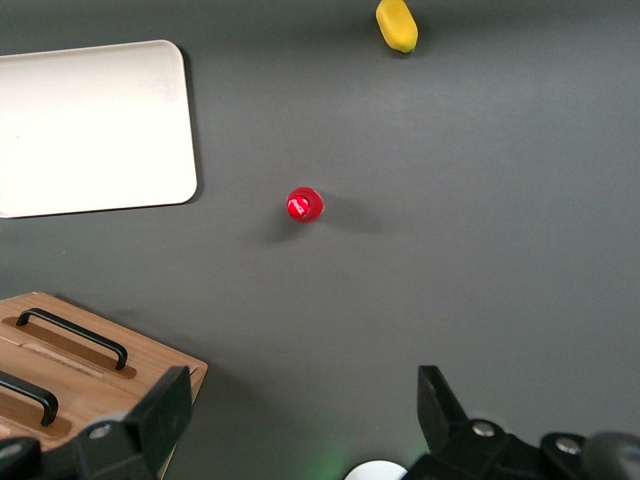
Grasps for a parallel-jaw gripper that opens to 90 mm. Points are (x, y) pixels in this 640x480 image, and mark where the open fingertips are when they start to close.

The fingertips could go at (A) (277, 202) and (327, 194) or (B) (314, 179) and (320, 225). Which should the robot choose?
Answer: A

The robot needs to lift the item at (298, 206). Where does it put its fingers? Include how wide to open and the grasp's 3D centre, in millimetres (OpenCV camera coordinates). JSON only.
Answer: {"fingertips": [[299, 182], [309, 228]], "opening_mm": 65, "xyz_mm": [-28, -49, 539]}

